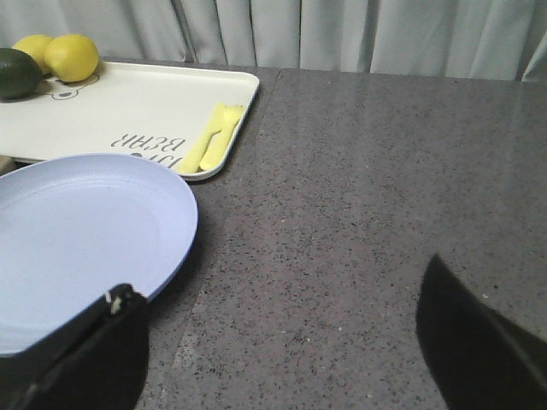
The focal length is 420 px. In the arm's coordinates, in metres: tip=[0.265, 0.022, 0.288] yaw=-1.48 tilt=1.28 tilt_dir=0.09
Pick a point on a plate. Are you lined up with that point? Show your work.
Plate: pixel (91, 222)
Going straight down, the gripper lands: below the picture
Error right in the picture ≈ -0.180 m
Error up in the picture ≈ 0.231 m
Picture right, in the arm's axes = (cos(yaw), sin(yaw)) = (cos(-1.48), sin(-1.48)) = (0.091, -0.996)
Picture up, in the arm's axes = (-sin(yaw), cos(yaw)) = (0.996, 0.091)
Move = error right × picture right + error up × picture up = -0.180 × (0.091, -0.996) + 0.231 × (0.996, 0.091) = (0.214, 0.200) m
Goal = tip + move = (0.265, 0.022) + (0.214, 0.200) = (0.479, 0.222) m
Length of the move = √(0.214² + 0.200²) = 0.293 m
Lined up (within 0.02 m)? 0.293 ≥ 0.02, so no
